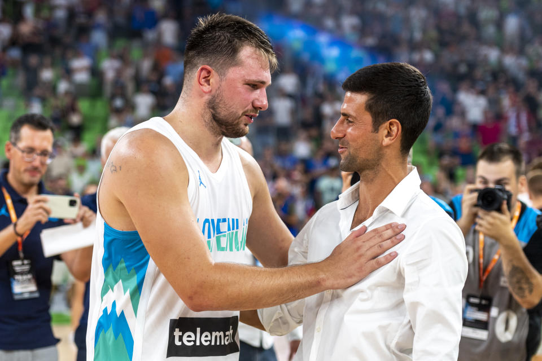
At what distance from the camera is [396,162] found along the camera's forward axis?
2412 mm

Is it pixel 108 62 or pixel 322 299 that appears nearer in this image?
pixel 322 299

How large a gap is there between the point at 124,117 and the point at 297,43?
6597 millimetres

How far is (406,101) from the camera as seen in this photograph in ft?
7.71

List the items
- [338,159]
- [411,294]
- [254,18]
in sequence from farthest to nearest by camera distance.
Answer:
[254,18] > [338,159] > [411,294]

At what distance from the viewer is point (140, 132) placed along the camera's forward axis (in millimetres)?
2318

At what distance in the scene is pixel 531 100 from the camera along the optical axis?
621 inches

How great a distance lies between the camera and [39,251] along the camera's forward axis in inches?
155

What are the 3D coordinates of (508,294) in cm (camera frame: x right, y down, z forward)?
(146, 70, 363)

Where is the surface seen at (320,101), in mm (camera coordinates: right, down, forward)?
(1304, -2056, 15406)

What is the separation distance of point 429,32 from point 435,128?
508cm

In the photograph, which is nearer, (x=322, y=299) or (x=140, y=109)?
(x=322, y=299)

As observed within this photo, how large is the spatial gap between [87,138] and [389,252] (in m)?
13.1

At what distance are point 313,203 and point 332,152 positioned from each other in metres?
1.53

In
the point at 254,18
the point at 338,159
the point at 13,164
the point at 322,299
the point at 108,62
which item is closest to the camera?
the point at 322,299

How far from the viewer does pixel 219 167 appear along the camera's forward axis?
254 centimetres

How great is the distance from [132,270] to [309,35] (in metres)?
17.0

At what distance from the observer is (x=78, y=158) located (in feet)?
40.8

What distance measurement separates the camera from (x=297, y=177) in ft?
39.3

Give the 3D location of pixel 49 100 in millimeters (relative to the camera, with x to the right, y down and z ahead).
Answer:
(-5225, -1888, 13953)

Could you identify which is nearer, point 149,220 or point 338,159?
point 149,220

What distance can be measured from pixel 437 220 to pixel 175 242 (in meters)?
0.95

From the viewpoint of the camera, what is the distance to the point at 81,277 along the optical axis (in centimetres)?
405
